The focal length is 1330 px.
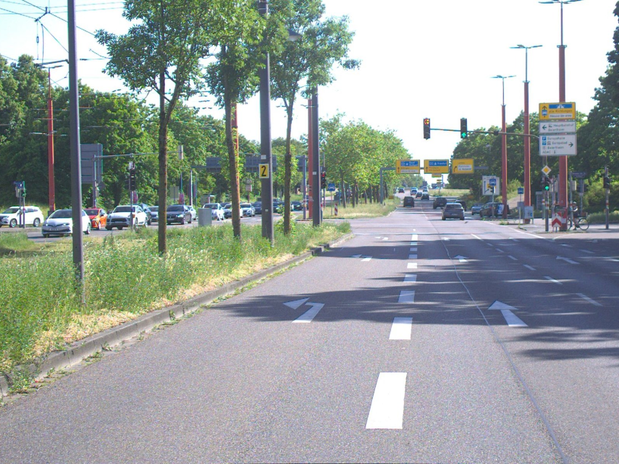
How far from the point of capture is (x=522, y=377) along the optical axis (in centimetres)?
1202

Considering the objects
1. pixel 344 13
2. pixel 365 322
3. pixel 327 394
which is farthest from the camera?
pixel 344 13

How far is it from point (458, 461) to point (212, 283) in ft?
43.5

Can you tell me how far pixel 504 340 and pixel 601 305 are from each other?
572cm

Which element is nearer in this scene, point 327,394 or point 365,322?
point 327,394

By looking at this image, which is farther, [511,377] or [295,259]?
[295,259]

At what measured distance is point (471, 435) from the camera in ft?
29.3

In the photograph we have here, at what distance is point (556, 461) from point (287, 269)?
2162 centimetres

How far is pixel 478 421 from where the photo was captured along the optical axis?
9505 mm

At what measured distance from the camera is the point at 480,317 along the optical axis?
18.1m

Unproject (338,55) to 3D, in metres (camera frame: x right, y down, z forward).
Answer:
(0.88, -5.41, 40.77)

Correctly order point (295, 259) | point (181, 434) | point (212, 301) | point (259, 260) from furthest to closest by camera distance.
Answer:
point (295, 259), point (259, 260), point (212, 301), point (181, 434)

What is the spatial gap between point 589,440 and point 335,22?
33057 mm

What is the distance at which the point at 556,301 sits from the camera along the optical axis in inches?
837

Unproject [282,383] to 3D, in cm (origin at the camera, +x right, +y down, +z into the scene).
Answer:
(-23, 129, 1133)

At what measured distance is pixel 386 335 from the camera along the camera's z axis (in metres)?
15.5

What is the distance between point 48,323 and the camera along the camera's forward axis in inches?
451

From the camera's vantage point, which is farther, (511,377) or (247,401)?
(511,377)

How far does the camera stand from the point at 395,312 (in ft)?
62.2

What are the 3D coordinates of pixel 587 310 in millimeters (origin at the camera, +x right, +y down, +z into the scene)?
(4074, 1146, 19366)

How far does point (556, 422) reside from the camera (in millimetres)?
9375

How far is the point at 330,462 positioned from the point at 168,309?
9.43 m

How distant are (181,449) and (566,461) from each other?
238cm
